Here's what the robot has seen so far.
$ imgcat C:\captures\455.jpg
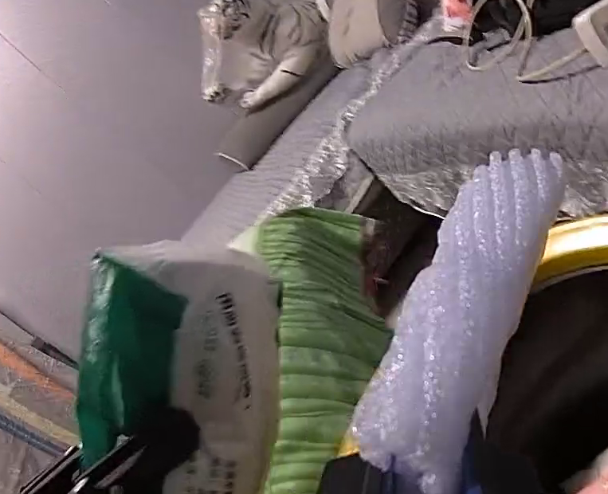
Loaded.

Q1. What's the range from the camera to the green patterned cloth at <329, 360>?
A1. Roughly 0.43 metres.

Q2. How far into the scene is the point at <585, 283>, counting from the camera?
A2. Roughly 0.24 metres.

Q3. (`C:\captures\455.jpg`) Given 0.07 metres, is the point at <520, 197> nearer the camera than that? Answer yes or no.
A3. No.

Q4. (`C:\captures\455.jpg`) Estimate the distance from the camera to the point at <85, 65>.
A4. Roughly 1.90 metres.

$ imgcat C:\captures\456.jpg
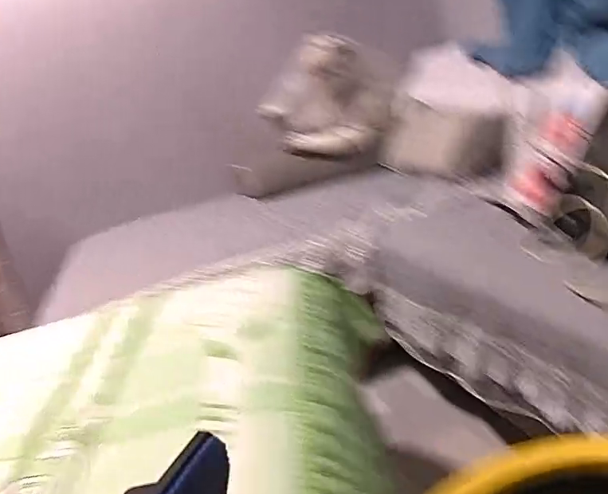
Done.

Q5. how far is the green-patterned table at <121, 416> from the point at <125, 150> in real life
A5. Roughly 1.75 metres.

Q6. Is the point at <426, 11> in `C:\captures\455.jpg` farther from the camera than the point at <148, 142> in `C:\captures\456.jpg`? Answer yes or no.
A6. No.

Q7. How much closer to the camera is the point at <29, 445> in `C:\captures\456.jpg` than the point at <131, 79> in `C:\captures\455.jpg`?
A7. 1.57 metres.

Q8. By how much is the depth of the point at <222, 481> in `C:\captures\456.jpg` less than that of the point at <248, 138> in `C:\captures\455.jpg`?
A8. 1.81 metres.

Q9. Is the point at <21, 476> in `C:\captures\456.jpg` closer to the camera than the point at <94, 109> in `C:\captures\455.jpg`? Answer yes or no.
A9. Yes.

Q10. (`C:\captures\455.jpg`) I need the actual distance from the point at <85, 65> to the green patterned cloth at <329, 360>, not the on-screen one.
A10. Roughly 2.00 metres.

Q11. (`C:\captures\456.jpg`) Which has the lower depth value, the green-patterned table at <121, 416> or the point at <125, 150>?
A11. The green-patterned table at <121, 416>.

